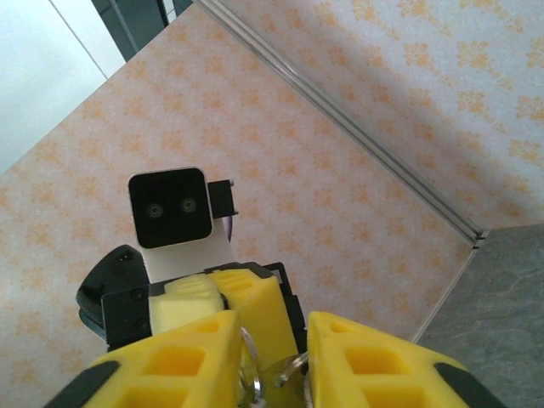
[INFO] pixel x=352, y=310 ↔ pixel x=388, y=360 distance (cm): 78.0
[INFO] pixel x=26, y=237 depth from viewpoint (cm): 73.1
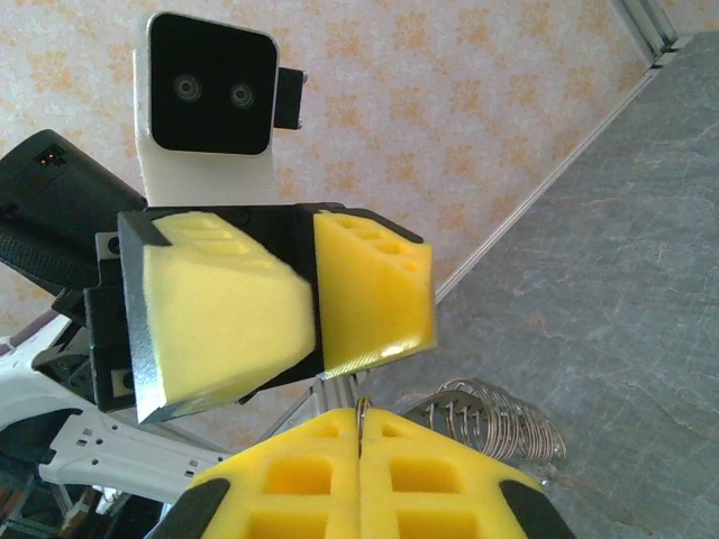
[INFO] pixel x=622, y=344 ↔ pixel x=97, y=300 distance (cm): 42.9
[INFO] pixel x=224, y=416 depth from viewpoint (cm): 81.7
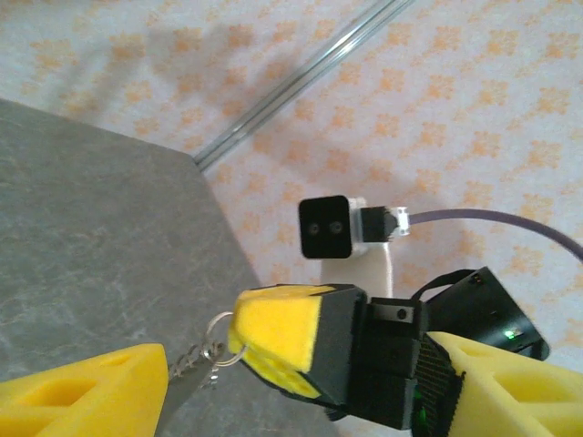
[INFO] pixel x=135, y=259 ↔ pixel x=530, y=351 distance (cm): 48.3
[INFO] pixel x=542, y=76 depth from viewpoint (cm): 63.3
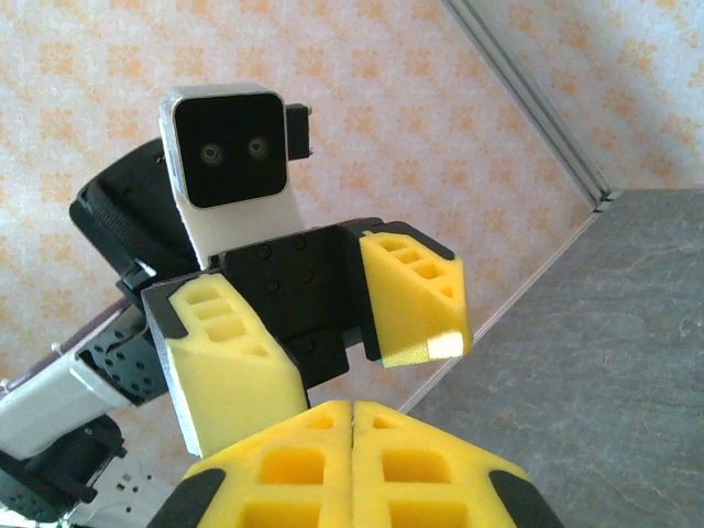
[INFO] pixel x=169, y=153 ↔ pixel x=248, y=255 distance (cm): 4.9
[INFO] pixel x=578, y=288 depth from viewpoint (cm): 65.9
